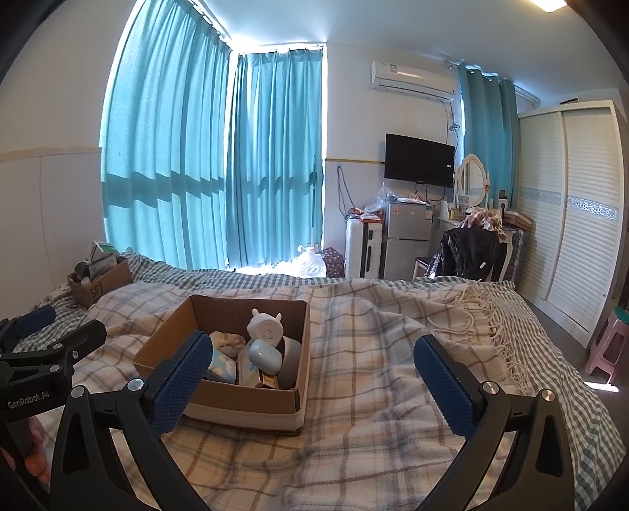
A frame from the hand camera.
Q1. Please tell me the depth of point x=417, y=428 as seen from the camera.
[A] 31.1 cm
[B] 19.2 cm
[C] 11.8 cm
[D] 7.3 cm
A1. B

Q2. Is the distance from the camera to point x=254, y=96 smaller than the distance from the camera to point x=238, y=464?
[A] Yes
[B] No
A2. B

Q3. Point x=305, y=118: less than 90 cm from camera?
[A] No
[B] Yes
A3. A

